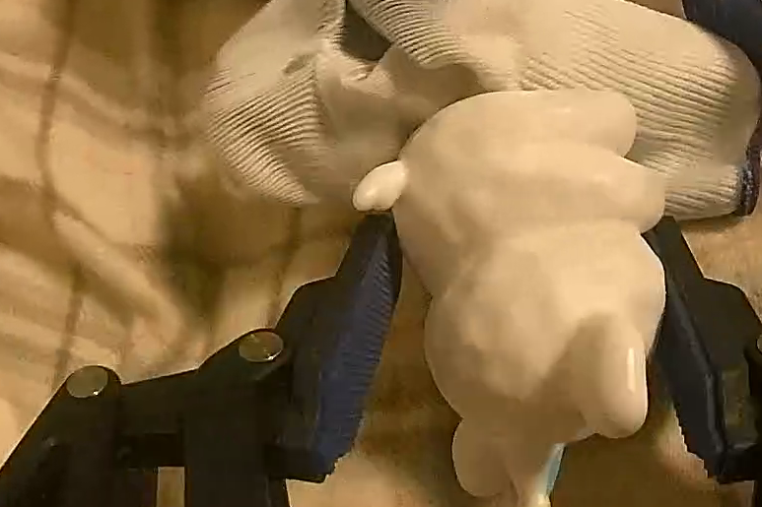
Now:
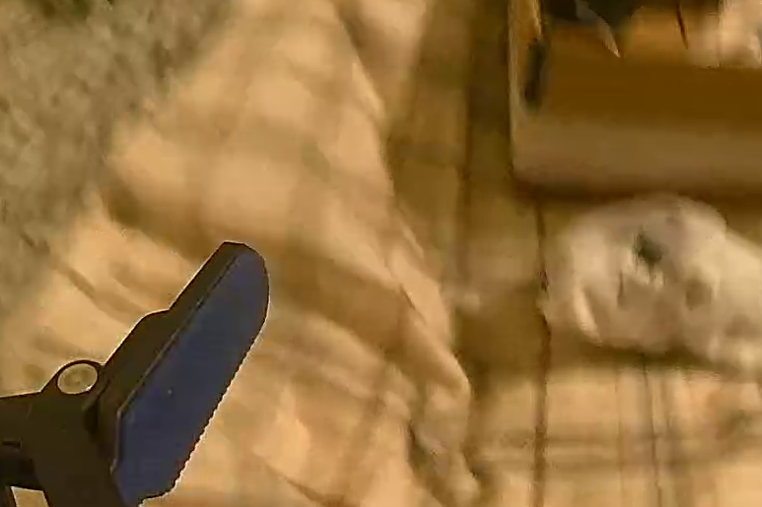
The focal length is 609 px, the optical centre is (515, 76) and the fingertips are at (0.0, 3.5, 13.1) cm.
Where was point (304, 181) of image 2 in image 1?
out of view
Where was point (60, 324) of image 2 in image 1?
out of view
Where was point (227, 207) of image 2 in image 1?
out of view
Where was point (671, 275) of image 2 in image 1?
[408, 68]
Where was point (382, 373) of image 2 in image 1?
[72, 309]
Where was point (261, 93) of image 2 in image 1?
out of view
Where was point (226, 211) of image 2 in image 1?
out of view
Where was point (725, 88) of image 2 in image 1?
out of view
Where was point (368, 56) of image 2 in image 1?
out of view
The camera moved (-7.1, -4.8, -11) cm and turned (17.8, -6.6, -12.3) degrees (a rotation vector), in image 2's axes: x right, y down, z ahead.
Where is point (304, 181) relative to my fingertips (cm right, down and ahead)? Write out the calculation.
Match in image 1: out of view, so can't triangulate
Estimated depth ≈ 24.2 cm
Right of the camera ≈ -8.9 cm
Down from the camera ≈ 4.4 cm
Offset = (right, down, depth) − fingertips = (-8.9, 4.4, 24.2) − (0.0, 3.5, 13.1) = (-8.9, 0.9, 11.1) cm
If I closed now, would that point be between the fingertips? no
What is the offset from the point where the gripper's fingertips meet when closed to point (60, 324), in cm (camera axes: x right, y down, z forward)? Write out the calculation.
Match in image 1: out of view, so can't triangulate
Estimated depth ≈ 16.5 cm
Right of the camera ≈ -16.9 cm
Down from the camera ≈ 9.2 cm
Offset = (right, down, depth) − fingertips = (-16.9, 9.2, 16.5) − (0.0, 3.5, 13.1) = (-16.9, 5.7, 3.4) cm
If I closed now, would that point be between the fingertips? no
